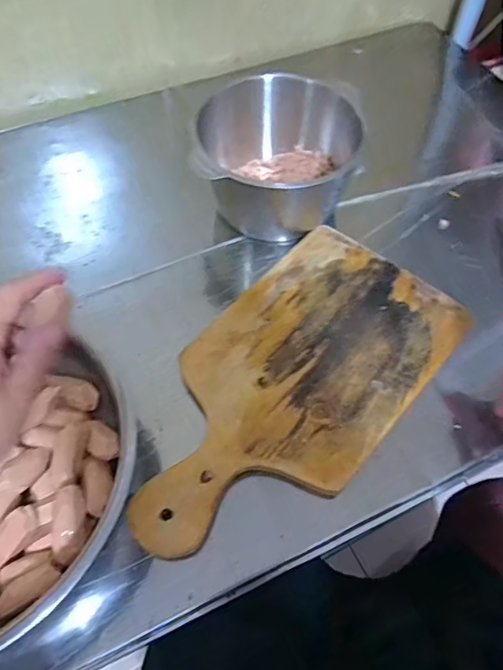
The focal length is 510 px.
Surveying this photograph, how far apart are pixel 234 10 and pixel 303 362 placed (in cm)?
50.6

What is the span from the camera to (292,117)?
0.582 meters

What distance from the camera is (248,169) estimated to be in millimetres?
603

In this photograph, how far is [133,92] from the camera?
0.693 m

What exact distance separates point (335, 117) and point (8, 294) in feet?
1.282

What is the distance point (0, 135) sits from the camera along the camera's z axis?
2.081 ft

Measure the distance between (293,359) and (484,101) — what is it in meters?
0.559

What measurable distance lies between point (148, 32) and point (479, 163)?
1.818ft

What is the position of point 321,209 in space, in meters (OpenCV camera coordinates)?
(0.073, -0.132, 0.533)

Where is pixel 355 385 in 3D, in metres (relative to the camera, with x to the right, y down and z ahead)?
(0.091, 0.044, 0.444)

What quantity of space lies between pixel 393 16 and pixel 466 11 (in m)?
0.108

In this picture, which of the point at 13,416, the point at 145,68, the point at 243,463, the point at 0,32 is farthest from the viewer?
the point at 145,68

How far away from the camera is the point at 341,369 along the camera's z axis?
1.472 ft

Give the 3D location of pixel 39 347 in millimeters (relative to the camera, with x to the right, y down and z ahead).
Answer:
(-126, 7, 301)

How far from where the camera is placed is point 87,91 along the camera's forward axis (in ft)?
2.176

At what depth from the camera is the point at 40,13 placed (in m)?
0.565

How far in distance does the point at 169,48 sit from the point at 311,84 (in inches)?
10.24

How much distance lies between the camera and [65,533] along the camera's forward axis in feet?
1.148

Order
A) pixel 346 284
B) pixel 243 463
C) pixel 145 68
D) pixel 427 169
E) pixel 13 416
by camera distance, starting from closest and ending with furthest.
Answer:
pixel 13 416 < pixel 243 463 < pixel 346 284 < pixel 145 68 < pixel 427 169

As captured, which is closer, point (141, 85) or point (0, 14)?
point (0, 14)

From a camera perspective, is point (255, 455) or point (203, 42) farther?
point (203, 42)

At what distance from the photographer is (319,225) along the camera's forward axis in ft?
1.785

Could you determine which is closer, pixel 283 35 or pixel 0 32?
pixel 0 32
